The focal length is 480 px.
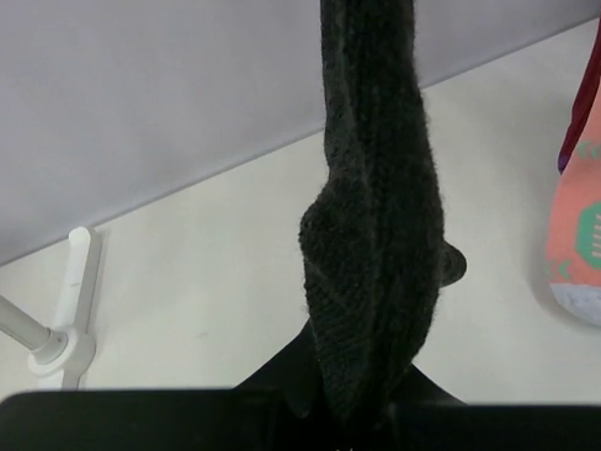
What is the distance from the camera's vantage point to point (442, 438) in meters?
0.03

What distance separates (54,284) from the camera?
0.62m

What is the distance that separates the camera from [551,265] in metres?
0.31

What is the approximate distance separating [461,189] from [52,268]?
0.52 meters

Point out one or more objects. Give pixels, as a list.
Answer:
- black sock [371,196]

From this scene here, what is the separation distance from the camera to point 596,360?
302 millimetres

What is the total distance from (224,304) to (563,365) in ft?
0.99

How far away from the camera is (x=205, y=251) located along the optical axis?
0.54 meters

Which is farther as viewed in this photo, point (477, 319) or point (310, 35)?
point (310, 35)

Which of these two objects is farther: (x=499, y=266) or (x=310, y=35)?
(x=310, y=35)

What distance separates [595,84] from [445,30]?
304 mm

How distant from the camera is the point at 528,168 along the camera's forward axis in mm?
437

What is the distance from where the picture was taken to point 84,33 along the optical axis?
0.53 metres

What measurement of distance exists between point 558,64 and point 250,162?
0.38m

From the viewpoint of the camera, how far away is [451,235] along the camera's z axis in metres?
0.42

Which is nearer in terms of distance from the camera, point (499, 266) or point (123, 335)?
point (499, 266)

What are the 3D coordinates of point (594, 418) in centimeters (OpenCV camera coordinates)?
(2.0, 1.3, 3.1)

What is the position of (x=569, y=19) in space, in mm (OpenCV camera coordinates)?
(331, -254, 572)
